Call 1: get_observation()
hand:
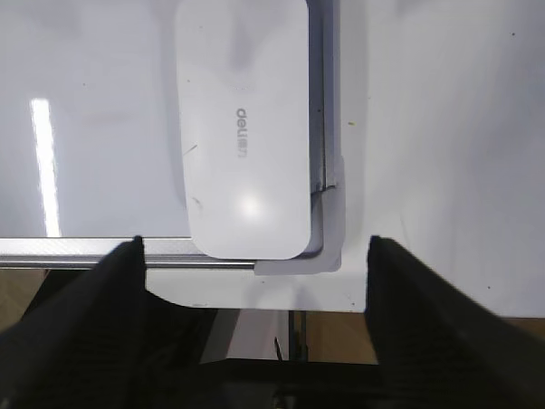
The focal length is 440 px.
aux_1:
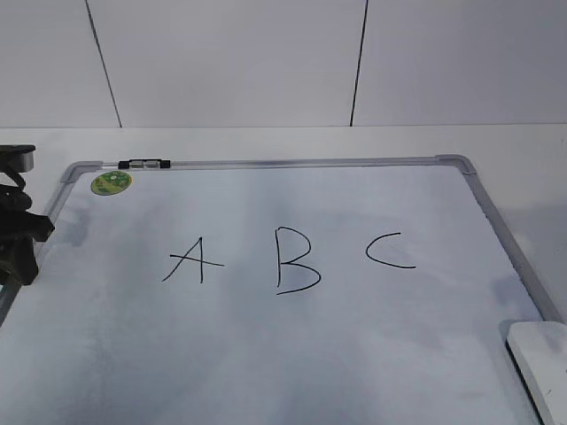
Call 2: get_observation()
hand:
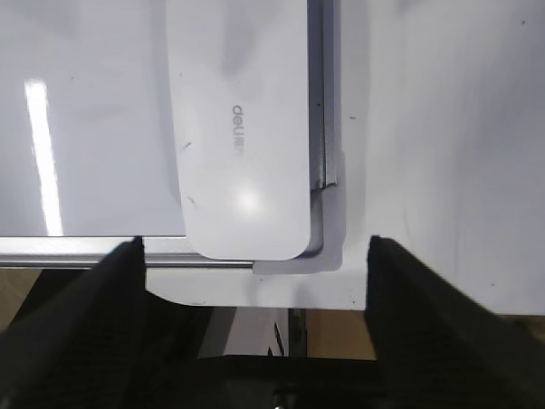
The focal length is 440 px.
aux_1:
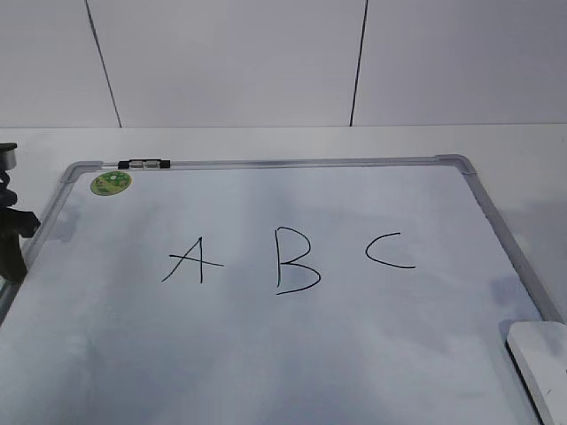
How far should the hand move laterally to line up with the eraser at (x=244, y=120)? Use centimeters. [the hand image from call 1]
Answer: left by 0.2 cm
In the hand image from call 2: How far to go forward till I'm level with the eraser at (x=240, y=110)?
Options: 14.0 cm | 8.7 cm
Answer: 8.7 cm
